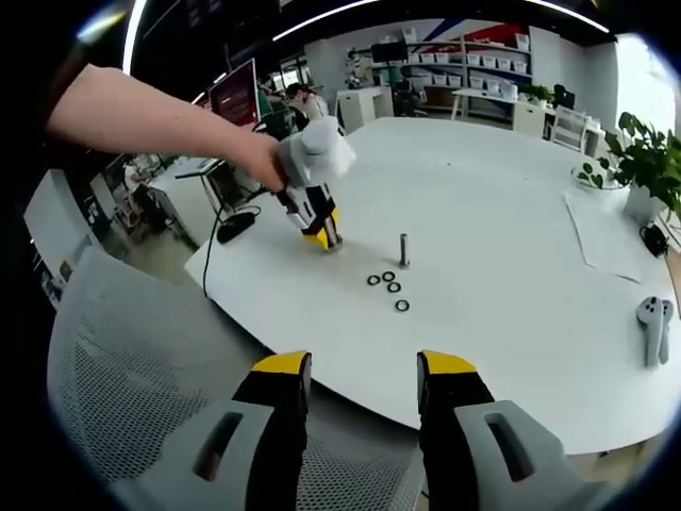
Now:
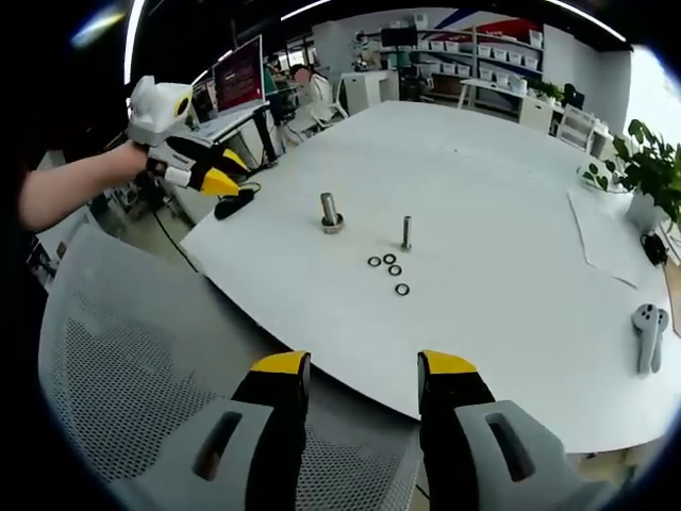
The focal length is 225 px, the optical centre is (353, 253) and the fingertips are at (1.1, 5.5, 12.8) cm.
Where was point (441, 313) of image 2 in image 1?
[440, 326]
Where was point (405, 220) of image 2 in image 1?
[402, 238]
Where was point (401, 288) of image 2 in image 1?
[401, 304]
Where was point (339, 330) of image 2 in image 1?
[341, 348]
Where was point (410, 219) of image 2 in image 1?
[406, 237]
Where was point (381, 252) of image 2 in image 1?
[380, 270]
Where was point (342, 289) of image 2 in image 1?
[342, 308]
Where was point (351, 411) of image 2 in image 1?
[353, 426]
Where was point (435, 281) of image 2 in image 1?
[434, 294]
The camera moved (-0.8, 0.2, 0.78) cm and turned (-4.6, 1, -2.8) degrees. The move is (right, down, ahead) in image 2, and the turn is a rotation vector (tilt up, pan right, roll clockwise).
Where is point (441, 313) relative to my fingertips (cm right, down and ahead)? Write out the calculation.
Match in image 1: (440, 326)
Lens distortion: too large to triangulate
Estimated depth ≈ 25.3 cm
Right of the camera ≈ 10.6 cm
Down from the camera ≈ 7.3 cm
Offset = (right, down, depth) - fingertips = (10.6, 7.3, 25.3) - (1.1, 5.5, 12.8) = (9.5, 1.8, 12.5) cm
Between the fingers? no
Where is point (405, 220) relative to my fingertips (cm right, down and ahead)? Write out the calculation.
Match in image 1: (402, 238)
Lens distortion: small
Without the rotation = (402, 238) rotated by (4.6, -1, 2.8) degrees = (399, 222)
Parallax in x = 399 - 405 = -6 px, too small to triangulate
Estimated depth ≈ 28.6 cm
Right of the camera ≈ 6.8 cm
Down from the camera ≈ -4.3 cm
Offset = (right, down, depth) - fingertips = (6.8, -4.3, 28.6) - (1.1, 5.5, 12.8) = (5.7, -9.8, 15.8) cm
Between the fingers? no
